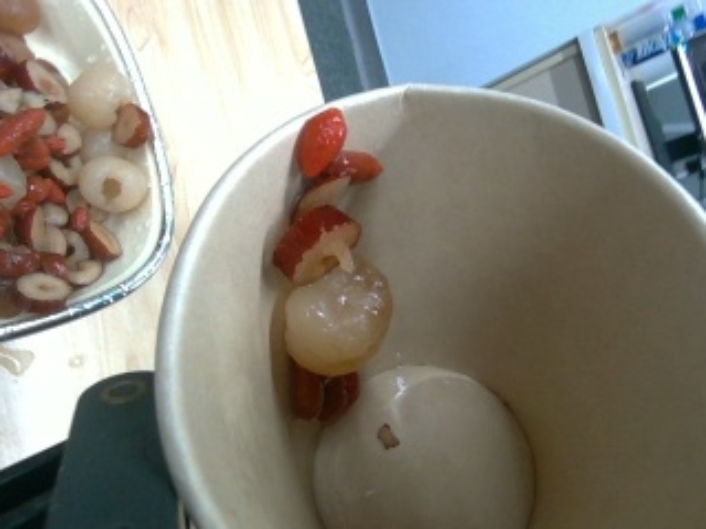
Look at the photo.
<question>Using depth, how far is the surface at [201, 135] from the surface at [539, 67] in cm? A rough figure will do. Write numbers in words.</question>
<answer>One hundred twenty-three centimetres</answer>
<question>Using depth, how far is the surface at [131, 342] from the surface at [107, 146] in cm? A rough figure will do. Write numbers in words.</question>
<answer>Fifteen centimetres</answer>
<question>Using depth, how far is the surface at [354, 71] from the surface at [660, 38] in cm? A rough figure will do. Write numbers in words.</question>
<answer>Ninety-one centimetres</answer>
